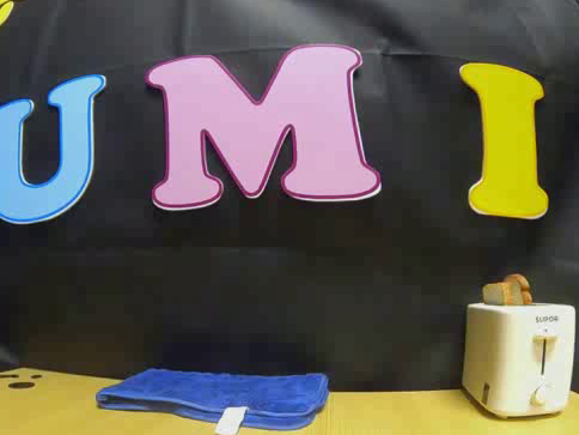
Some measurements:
Question: is the spot at pixel column 501, row 124 behind the spot at pixel column 507, row 397 depth-wise
Answer: yep

Question: Depth of the spot at pixel column 125, row 121 from the viewer? Roughly is fine. Answer in a sentence.
Answer: It's roughly 67 cm from the lens.

Question: How far off is the spot at pixel column 113, row 108 from whoever took this picture? Roughly is fine. Answer in a sentence.
Answer: That's 67 cm.

